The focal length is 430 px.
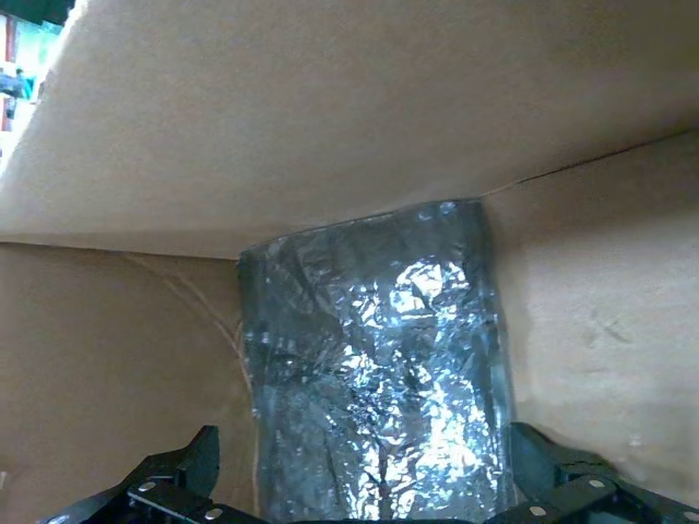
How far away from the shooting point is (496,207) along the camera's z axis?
185mm

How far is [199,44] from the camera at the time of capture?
0.281 ft

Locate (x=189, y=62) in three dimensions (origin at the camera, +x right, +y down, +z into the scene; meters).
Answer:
(-0.034, -0.042, 0.091)

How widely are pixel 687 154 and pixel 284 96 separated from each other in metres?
0.131

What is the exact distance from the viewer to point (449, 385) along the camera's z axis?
18.6 centimetres

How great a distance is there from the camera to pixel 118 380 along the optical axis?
0.222m

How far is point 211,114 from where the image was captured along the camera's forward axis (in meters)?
0.111

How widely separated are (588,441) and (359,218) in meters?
0.132

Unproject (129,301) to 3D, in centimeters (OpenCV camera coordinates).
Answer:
(-11.8, 2.3, 23.2)

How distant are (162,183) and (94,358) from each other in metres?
0.118

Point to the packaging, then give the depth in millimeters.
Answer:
(377,377), 203 millimeters

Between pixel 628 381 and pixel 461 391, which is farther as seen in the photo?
pixel 461 391

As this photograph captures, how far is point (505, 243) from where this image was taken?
0.597 feet

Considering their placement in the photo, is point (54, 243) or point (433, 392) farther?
point (54, 243)

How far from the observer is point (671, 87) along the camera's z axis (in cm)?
11.3

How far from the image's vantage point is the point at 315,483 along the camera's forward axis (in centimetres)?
21.6

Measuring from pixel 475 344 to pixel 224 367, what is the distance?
0.158 metres

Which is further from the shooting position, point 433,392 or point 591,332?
point 433,392
